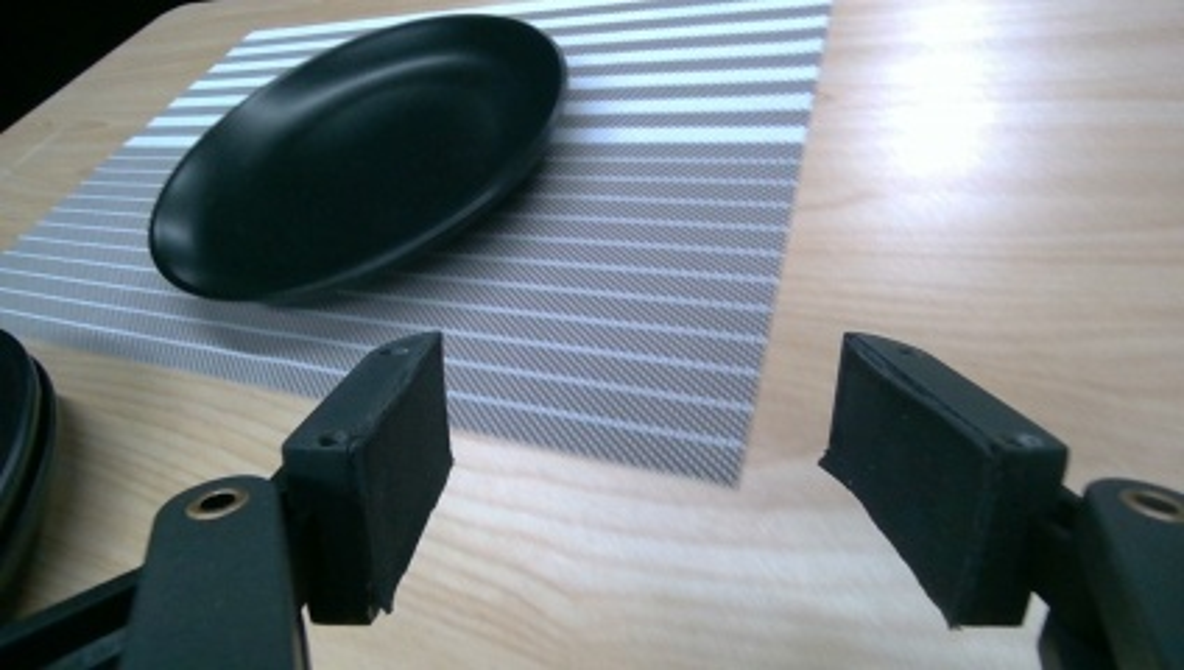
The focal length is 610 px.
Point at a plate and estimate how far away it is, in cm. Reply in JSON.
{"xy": [372, 152], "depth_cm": 32.0}
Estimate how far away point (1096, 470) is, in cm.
15.0
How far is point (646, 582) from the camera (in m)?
0.161
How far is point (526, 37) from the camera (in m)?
0.309
